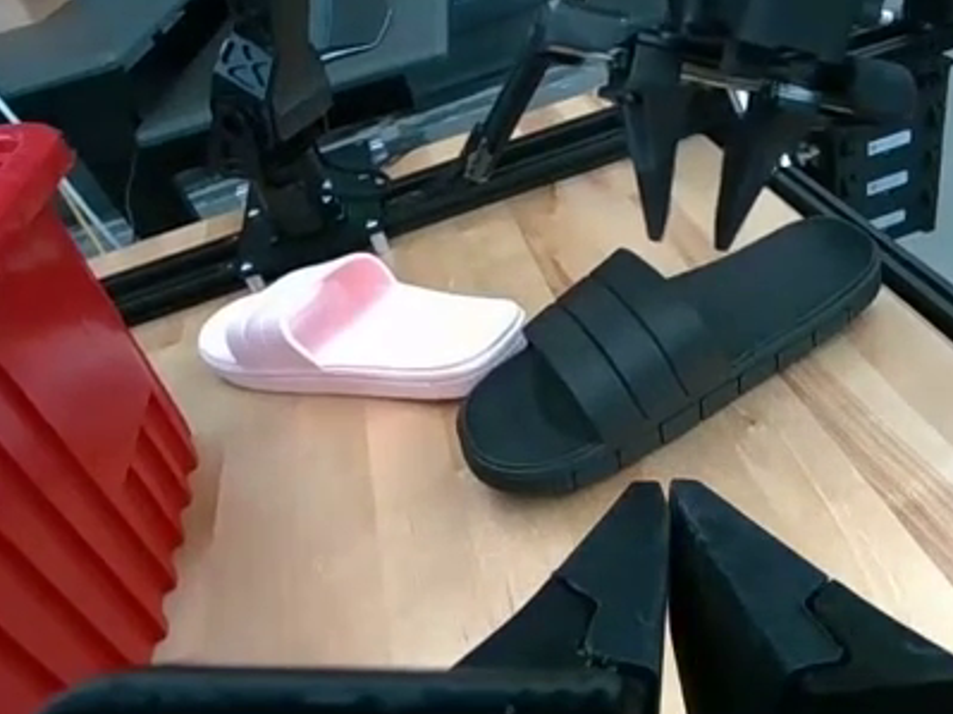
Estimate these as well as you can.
Query: Would the bin at pixel (5, 450) be cut away before the middle if you cropped the photo bit by bit from its right side? Answer in JSON.
Result: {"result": "no"}
Query: For a person standing opposite the camera and facing it, which side of the pink slide at pixel (340, 330) is the black slide at pixel (655, 345) on from their point of view, right or left? Answer in JSON.
Result: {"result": "left"}
Query: From the camera's angle, does the black slide at pixel (655, 345) head right if it's pushed away from the pink slide at pixel (340, 330)? Answer in JSON.
Result: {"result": "yes"}
